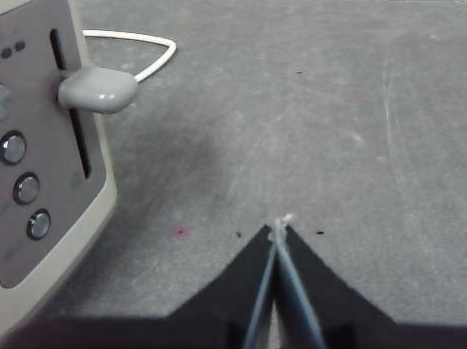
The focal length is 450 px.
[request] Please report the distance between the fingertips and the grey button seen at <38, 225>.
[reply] Approximately 13.2 cm
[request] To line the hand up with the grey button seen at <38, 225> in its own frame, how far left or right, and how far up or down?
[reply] Left: 11.0 cm and down: 3.5 cm
